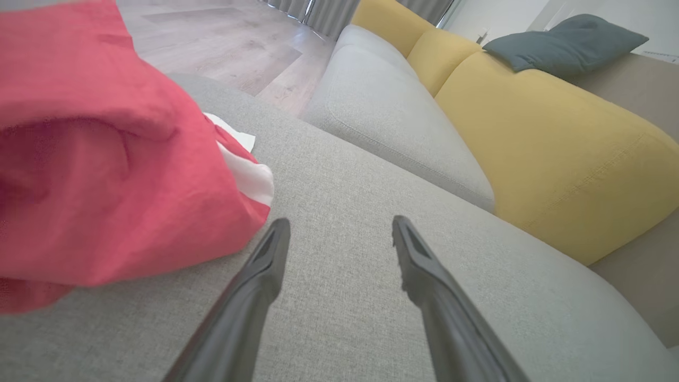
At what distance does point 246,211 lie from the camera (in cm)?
15.6

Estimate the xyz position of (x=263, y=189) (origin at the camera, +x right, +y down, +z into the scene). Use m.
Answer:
(-0.057, -0.010, 0.193)

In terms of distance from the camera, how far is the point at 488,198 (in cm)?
69.7

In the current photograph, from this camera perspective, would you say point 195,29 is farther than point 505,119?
Yes

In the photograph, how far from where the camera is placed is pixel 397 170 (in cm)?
45.2

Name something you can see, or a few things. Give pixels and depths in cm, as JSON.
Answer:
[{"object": "dark pillow", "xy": [568, 40], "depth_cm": 96.3}, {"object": "garment", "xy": [106, 175], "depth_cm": 10.7}]

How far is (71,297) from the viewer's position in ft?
0.440

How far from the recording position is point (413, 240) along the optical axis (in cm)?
9.1

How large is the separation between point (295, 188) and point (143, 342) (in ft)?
0.569

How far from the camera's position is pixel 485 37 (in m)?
1.881

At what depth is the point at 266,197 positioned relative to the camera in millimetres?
198

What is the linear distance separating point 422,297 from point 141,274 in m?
0.127

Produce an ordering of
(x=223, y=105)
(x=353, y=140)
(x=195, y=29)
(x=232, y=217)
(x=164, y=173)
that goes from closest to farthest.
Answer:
(x=164, y=173), (x=232, y=217), (x=223, y=105), (x=353, y=140), (x=195, y=29)

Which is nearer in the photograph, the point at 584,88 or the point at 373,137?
the point at 373,137

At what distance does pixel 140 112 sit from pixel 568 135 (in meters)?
0.869

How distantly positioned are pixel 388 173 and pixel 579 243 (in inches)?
24.81

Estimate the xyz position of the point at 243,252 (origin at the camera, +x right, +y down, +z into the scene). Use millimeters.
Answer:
(-72, 38, 194)

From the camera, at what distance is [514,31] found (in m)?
1.560
